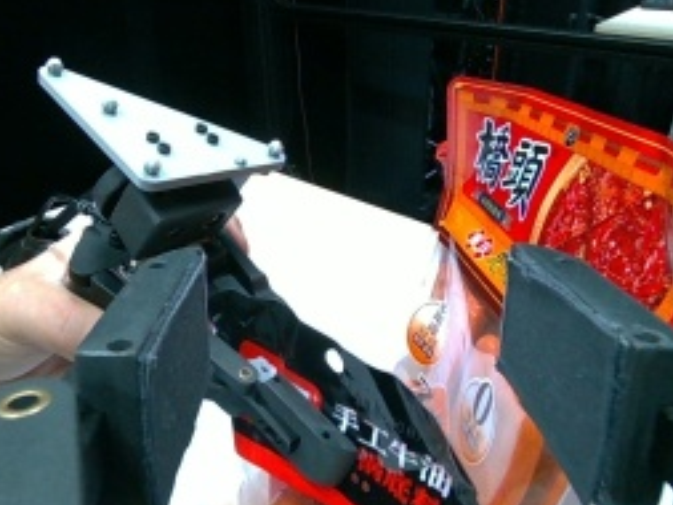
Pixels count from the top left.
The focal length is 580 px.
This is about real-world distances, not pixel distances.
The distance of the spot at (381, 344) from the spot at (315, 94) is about 53.3 inches.
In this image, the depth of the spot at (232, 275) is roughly 9.8 inches.
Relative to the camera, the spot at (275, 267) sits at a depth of 22.6 inches.
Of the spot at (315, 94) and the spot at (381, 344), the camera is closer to the spot at (381, 344).
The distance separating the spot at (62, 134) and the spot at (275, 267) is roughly 37.4 inches.
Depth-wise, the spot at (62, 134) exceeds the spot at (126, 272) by 41.9 inches.
